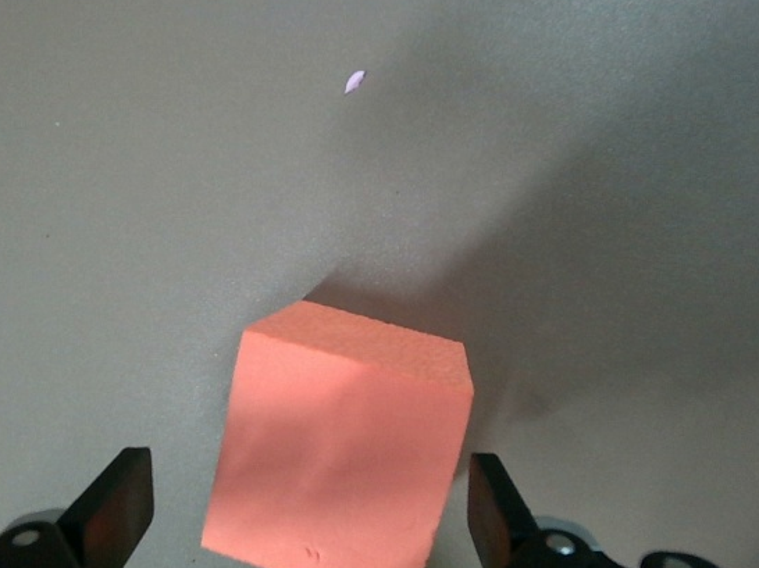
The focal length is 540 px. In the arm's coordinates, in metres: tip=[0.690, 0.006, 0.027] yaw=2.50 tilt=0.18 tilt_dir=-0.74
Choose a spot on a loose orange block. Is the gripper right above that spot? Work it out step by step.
Loose orange block: at (341, 458)
Spot straight below the gripper: (311, 480)
Offset right in the picture ≈ 0.015 m
Offset up in the picture ≈ 0.019 m
Picture right, in the arm's axes = (cos(yaw), sin(yaw)) = (cos(2.50), sin(2.50)) = (-0.801, 0.598)
Picture up, in the arm's axes = (-sin(yaw), cos(yaw)) = (-0.598, -0.801)
Move = offset right * picture right + offset up * picture up = 0.015 * (-0.801, 0.598) + 0.019 * (-0.598, -0.801) = (-0.023, -0.006) m
Target = tip + move = (0.690, 0.006) + (-0.023, -0.006) = (0.667, 0.000) m
Distance to move = sqrt((-0.023)^2 + (-0.006)^2) = 0.024 m
Lined up (within 0.02 m)? 0.024 >= 0.02, so no
